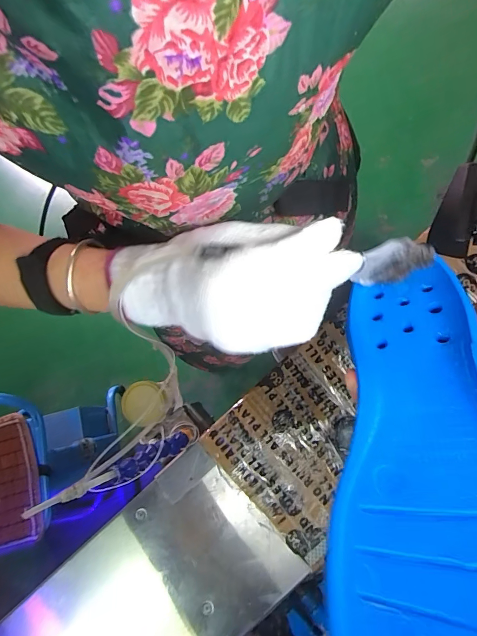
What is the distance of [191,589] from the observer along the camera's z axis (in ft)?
1.707

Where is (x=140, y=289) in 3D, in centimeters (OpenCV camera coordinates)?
(-6.8, -2.0, 25.4)

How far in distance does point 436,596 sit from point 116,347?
1476 millimetres

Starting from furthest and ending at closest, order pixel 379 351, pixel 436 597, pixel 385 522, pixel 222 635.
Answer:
pixel 222 635, pixel 379 351, pixel 385 522, pixel 436 597

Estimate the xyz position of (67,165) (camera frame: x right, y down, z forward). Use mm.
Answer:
(-87, -77, 187)

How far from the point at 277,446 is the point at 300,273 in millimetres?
391

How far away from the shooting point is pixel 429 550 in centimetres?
18.9

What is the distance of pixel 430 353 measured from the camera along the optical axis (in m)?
0.239

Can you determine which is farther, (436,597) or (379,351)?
(379,351)

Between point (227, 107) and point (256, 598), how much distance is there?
596 millimetres

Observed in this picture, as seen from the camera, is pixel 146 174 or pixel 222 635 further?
pixel 222 635

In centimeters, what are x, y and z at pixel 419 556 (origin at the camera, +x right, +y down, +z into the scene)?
(9.3, 12.2, 18.9)

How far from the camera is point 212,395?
125.7 centimetres

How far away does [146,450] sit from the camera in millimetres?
488

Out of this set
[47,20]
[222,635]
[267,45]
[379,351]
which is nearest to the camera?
[47,20]

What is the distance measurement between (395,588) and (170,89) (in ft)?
0.825

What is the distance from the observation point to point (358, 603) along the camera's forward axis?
0.184m

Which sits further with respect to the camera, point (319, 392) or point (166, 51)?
point (319, 392)

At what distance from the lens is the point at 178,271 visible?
0.224 meters

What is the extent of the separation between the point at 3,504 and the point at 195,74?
3.243ft

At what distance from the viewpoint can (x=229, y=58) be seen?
0.469 ft

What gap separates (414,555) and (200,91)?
9.54 inches

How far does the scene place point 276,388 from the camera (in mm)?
561
